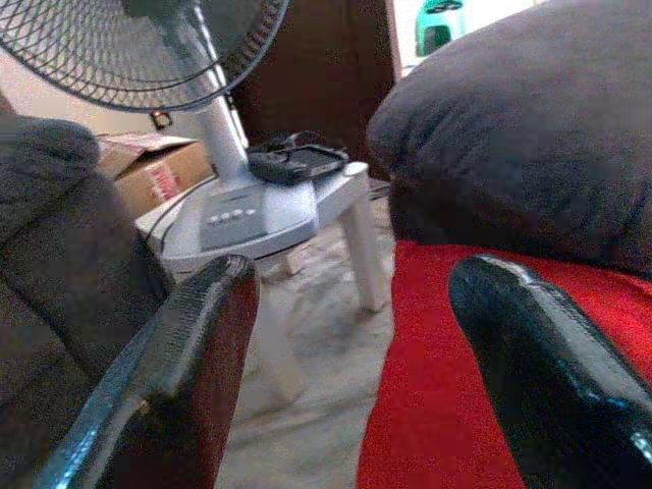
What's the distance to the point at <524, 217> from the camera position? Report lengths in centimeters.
31.0 cm
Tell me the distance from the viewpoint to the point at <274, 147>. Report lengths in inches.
32.0 in
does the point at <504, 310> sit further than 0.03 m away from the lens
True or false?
true
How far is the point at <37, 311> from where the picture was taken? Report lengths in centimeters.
67.4 cm
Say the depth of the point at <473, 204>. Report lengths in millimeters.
334 mm
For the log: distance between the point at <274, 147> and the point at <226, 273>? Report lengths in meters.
0.759 m
